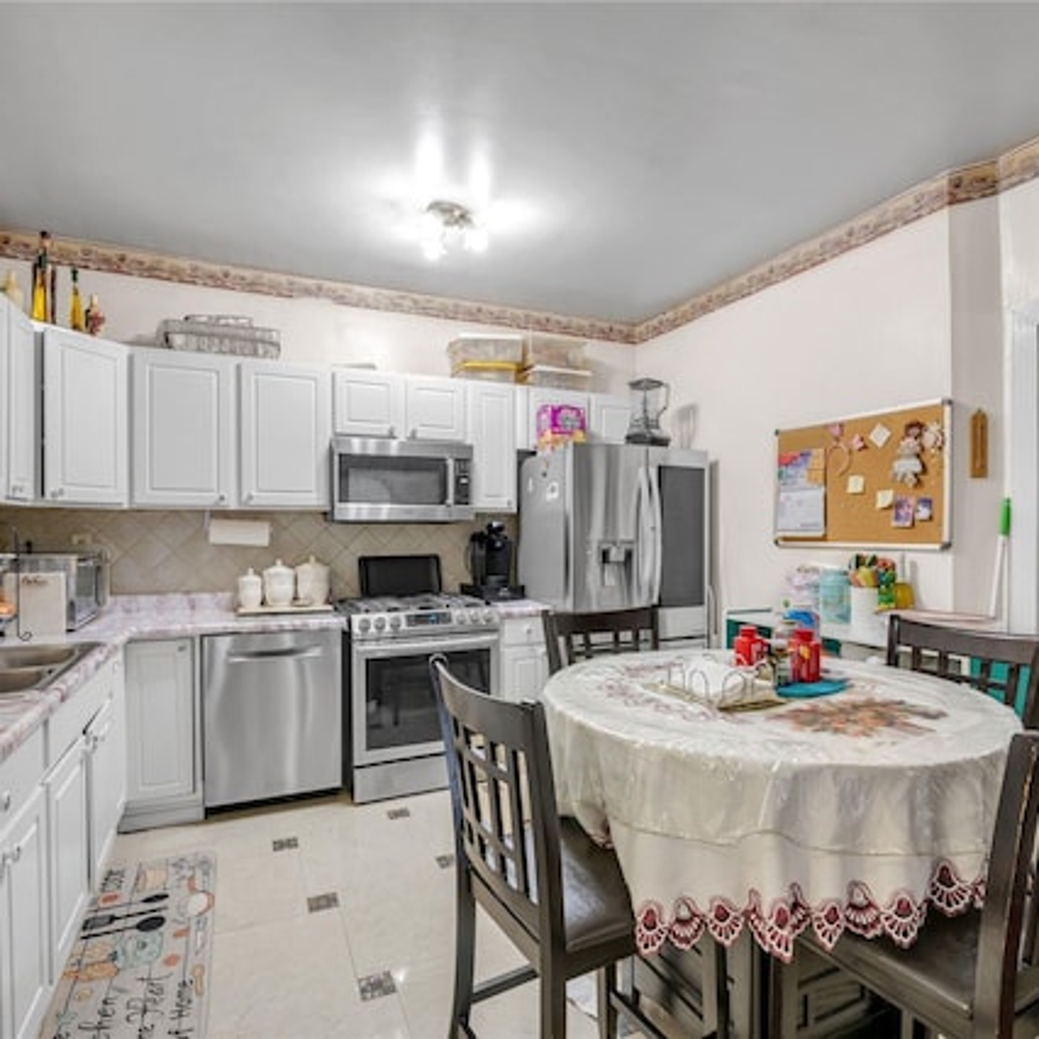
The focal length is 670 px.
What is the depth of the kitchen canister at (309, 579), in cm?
353.5
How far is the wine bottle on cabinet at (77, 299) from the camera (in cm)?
306.2
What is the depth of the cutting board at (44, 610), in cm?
257.0
